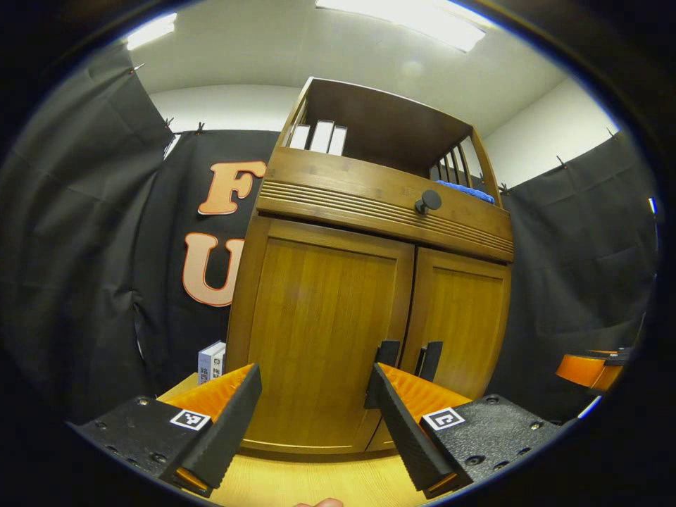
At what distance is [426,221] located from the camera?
0.372m

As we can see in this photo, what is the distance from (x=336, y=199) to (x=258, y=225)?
13.0 centimetres

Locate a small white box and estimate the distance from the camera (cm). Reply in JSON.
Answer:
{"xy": [207, 360], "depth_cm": 43.0}

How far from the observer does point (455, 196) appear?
40.3 centimetres

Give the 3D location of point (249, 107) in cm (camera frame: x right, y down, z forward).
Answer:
(-55.8, -112.1, 112.2)

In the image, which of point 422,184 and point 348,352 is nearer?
point 348,352

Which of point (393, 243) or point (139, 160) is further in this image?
point (139, 160)

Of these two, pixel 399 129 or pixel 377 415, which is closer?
pixel 377 415

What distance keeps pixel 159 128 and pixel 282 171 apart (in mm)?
1048

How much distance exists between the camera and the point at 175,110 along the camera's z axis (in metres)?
1.000

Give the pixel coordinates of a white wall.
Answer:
(545,137)

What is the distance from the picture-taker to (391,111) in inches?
24.60

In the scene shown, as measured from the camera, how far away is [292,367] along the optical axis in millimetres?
292

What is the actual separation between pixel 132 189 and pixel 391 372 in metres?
1.100

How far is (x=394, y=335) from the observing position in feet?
1.081

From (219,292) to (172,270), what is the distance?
248 millimetres

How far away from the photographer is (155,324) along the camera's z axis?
673 millimetres

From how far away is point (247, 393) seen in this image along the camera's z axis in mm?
100

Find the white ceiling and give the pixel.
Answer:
[291,49]

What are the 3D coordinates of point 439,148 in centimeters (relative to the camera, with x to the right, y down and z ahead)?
(41.6, -47.4, 74.5)
